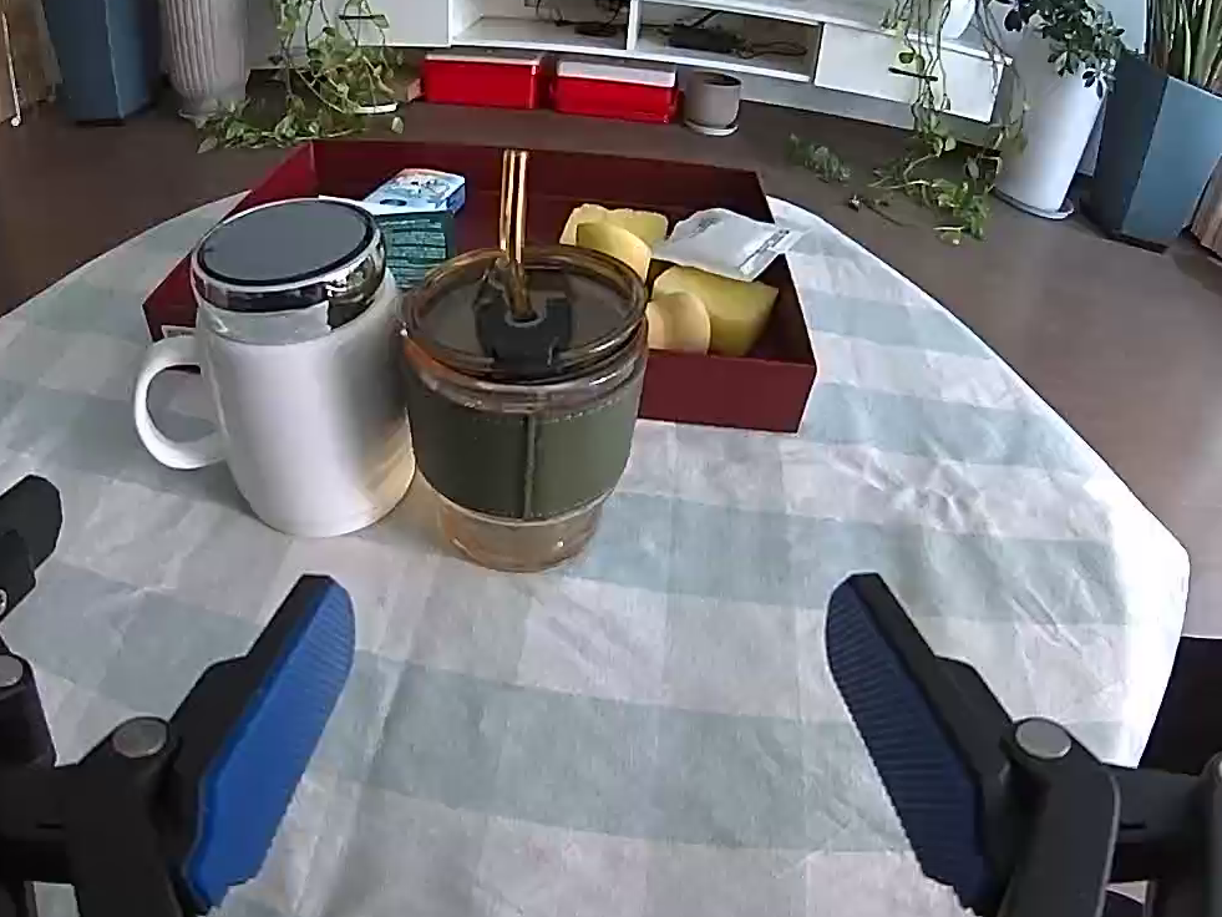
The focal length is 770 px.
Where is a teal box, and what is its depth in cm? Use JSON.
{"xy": [415, 217], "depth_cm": 47.1}
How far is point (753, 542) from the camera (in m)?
0.318
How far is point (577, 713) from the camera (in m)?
0.250
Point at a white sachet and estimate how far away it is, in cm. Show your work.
Pixel: (729, 243)
Endpoints: (674, 231), (779, 256)
Size in the image = √((779 − 674)² + (256 − 231)²) = 108 px
Real size ≈ 6.6 cm
Distance from the camera = focal length × real size / size in the image = 770 × 6.6 / 108 = 47.1 cm
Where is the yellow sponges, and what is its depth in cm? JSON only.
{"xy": [685, 308], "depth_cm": 39.3}
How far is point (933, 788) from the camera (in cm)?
7.3
